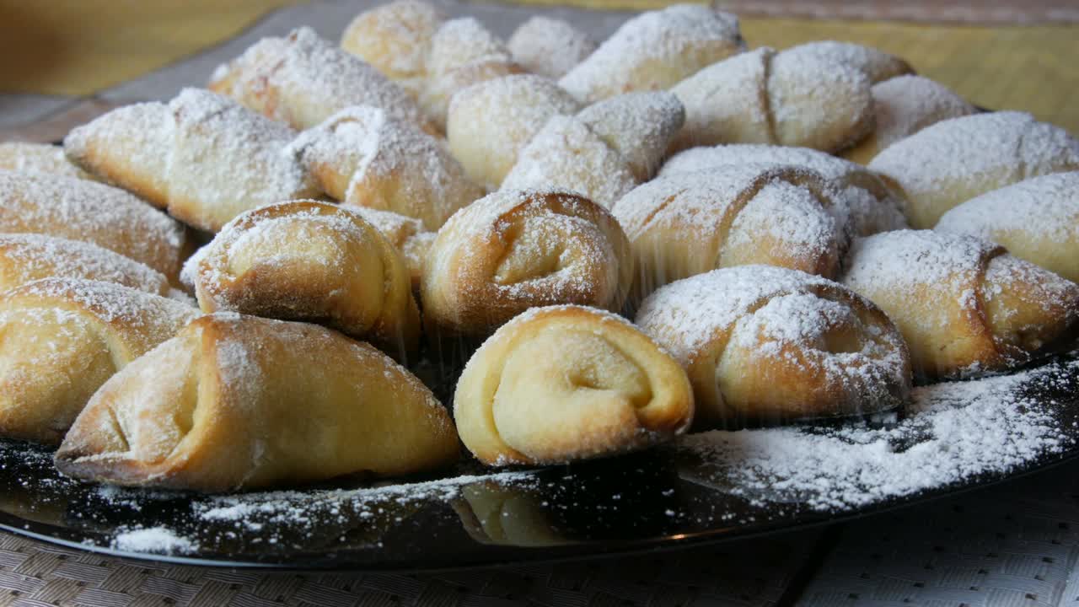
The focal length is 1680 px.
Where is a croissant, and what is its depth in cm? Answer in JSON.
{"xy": [257, 411], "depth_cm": 34.5}
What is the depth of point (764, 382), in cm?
36.6
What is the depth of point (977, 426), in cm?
35.9
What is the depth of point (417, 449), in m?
0.364
